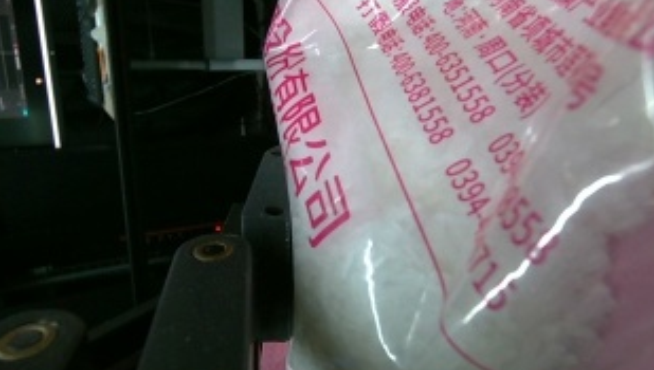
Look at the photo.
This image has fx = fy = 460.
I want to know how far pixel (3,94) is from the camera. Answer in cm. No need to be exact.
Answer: 157 centimetres
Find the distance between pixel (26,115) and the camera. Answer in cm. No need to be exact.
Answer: 161 centimetres
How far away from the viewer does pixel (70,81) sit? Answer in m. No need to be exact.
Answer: 1.64 metres
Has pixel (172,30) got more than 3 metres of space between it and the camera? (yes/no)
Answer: no
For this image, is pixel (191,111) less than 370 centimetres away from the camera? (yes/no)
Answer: yes
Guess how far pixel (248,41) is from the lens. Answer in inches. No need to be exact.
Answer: 66 inches
